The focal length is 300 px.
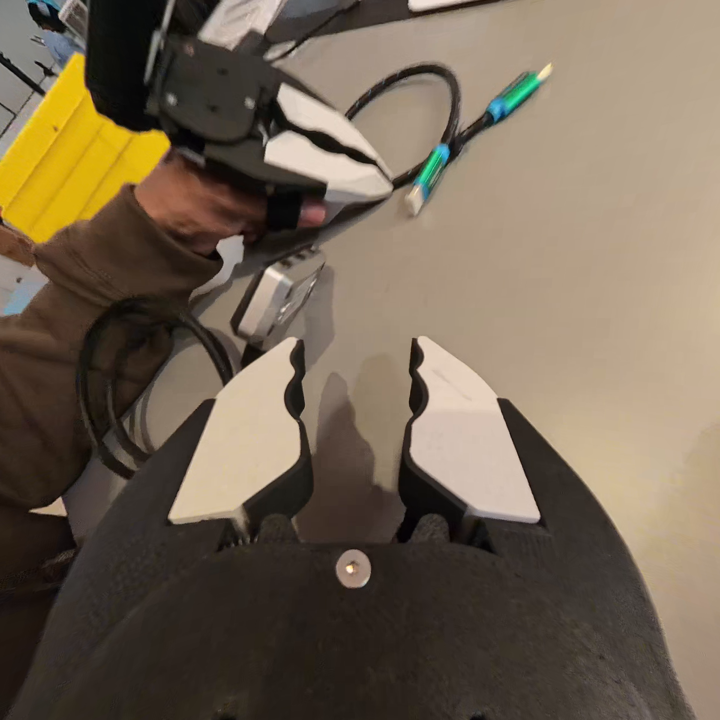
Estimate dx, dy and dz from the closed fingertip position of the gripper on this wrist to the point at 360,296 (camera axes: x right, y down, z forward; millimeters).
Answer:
(2, -36, 68)

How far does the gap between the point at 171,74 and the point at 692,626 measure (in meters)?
0.341

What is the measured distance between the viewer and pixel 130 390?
0.894 feet

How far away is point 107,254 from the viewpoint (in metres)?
0.221

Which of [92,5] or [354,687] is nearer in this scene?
[354,687]

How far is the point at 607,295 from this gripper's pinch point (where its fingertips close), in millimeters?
124

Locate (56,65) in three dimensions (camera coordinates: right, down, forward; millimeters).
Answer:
(-3594, -3487, 3576)

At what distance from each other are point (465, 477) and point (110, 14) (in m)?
0.230

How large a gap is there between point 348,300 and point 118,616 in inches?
7.48

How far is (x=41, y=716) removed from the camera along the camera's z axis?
0.039 meters

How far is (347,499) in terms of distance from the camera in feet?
0.556

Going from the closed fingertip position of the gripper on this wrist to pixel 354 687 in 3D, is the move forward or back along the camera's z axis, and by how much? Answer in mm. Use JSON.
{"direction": "back", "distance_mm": 106}

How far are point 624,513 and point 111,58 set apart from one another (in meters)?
0.308

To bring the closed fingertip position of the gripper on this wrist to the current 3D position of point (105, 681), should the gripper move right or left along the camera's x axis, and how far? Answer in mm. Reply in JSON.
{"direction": "left", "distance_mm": 32}

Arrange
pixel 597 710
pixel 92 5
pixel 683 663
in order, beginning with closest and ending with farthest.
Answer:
pixel 597 710
pixel 683 663
pixel 92 5

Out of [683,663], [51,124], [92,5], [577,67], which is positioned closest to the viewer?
[683,663]

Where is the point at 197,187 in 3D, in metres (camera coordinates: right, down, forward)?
(-0.107, -0.113, 0.198)

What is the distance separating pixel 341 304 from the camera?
21.7 cm

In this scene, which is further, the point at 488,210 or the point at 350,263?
the point at 350,263

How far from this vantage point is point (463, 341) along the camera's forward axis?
171 millimetres

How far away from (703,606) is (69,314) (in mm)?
387

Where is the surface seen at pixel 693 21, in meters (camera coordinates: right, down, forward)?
(0.191, -0.194, 0.173)

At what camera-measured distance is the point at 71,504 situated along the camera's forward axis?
27.5 cm

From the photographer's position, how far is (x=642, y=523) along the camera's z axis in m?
0.117

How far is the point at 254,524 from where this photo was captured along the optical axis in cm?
6.5

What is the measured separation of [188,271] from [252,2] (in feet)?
1.892

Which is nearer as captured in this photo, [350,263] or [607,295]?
[607,295]
